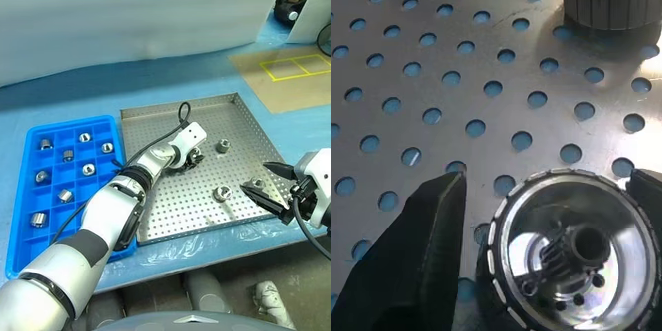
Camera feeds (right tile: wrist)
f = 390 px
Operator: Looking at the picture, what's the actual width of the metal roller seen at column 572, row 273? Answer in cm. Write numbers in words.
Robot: Four centimetres
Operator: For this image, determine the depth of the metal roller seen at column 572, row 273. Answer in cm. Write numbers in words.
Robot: Eight centimetres
